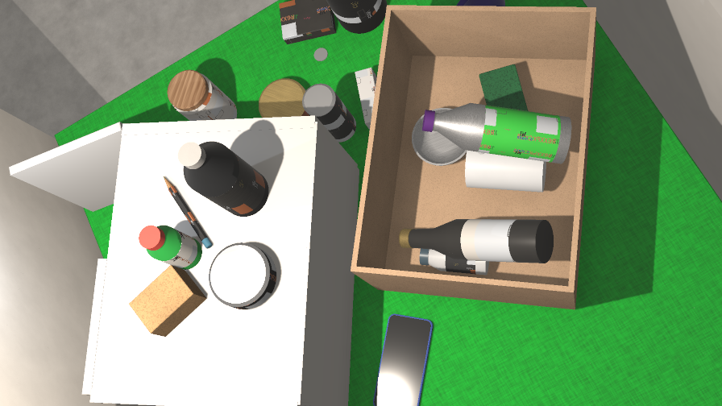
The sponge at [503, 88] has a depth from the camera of 1.35 m.
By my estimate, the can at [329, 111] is 1.31 m from the camera.
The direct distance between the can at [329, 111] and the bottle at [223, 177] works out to 0.30 m.
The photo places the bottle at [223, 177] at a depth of 1.06 m.
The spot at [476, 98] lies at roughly 1.39 m from the camera.
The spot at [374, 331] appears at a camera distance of 1.34 m.
